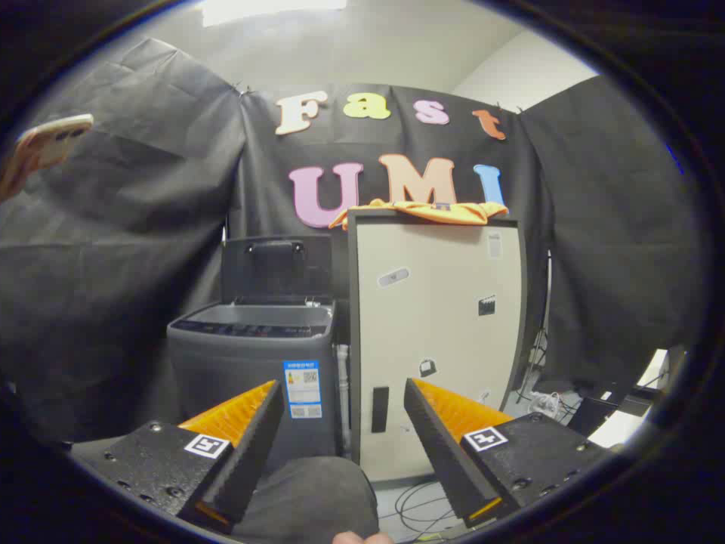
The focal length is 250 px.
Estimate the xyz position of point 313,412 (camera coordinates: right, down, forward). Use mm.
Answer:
(-89, 304, 389)

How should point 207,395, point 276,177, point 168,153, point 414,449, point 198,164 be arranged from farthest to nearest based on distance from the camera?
point 276,177 > point 198,164 > point 168,153 > point 414,449 > point 207,395

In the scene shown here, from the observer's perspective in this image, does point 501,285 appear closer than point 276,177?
Yes

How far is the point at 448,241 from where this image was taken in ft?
1.367

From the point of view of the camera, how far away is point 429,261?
0.414m

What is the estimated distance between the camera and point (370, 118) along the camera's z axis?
3.022 feet

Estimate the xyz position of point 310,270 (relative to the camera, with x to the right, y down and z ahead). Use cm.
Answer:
(-14.8, -0.4, 70.1)

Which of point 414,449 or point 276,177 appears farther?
point 276,177

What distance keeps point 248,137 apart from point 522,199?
1.294 meters

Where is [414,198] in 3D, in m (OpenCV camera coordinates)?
(0.201, -0.325, 0.901)

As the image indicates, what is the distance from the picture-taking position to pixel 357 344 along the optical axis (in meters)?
0.402

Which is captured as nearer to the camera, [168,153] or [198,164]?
[168,153]

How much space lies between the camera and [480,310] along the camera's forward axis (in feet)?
1.402

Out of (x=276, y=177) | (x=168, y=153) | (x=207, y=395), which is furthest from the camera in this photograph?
(x=276, y=177)

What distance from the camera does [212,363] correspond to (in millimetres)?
364

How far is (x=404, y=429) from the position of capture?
0.417m

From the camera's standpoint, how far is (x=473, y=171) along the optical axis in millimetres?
925

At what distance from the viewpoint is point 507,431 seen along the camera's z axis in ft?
0.201

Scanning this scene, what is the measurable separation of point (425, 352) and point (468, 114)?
1.300 metres

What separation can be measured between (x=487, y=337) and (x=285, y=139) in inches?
43.54

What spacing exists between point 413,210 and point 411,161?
0.680 m

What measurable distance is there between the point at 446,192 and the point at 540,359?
1.202m

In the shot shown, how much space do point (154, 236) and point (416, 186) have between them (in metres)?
0.917
